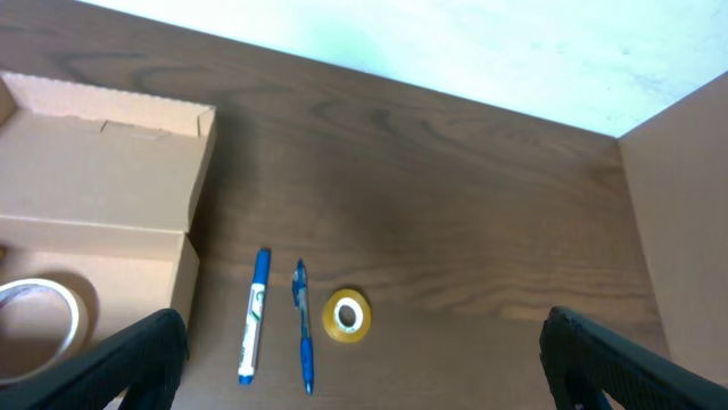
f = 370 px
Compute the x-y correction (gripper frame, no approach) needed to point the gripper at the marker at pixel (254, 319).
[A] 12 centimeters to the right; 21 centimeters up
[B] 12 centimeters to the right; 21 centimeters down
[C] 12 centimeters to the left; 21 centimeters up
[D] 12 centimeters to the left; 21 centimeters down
D
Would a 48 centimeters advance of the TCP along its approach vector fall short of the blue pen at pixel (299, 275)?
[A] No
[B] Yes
A
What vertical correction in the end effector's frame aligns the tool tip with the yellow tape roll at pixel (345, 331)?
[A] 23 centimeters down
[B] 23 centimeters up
A
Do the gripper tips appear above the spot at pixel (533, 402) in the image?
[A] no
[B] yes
B
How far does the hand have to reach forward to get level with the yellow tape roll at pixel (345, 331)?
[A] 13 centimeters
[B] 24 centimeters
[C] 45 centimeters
B
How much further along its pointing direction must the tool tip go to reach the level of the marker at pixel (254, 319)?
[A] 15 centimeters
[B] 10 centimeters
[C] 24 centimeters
C
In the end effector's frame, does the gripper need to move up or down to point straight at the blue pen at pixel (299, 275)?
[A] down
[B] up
A
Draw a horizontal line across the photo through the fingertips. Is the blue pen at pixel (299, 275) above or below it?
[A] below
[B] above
B
